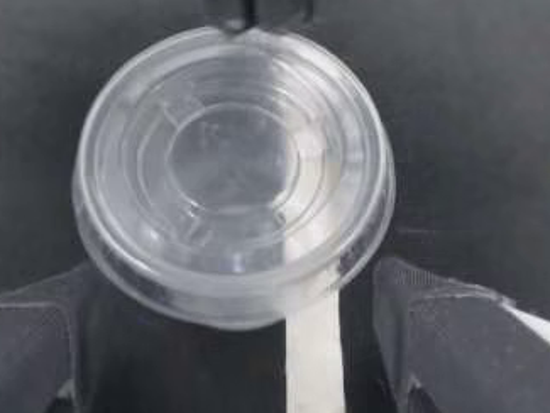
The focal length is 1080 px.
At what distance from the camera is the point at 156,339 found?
173mm

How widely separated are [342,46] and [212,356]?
63 millimetres

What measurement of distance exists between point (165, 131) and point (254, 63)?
0.016 meters

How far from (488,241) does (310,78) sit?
4.7 cm

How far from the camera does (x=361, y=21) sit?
0.200 m

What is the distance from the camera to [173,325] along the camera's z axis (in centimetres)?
17.4

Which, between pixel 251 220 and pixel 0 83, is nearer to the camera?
pixel 251 220

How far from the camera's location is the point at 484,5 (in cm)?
20.2

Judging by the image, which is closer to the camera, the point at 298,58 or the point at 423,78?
the point at 298,58

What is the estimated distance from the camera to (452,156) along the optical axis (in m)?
0.188

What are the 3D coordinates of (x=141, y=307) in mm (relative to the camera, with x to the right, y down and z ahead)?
(-22, 16, 176)

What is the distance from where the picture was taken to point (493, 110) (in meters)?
0.192

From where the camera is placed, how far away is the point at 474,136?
7.46 inches

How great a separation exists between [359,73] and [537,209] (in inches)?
1.57

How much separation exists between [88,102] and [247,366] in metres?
0.057

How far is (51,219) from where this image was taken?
0.600 ft

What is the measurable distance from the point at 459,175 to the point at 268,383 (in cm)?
4.9

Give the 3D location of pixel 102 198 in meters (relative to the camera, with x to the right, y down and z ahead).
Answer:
(-0.024, -0.001, 0.148)

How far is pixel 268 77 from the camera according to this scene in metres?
0.154

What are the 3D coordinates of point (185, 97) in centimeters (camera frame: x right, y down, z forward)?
(-1.3, -1.5, 15.4)

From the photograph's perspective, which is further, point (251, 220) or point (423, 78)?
point (423, 78)
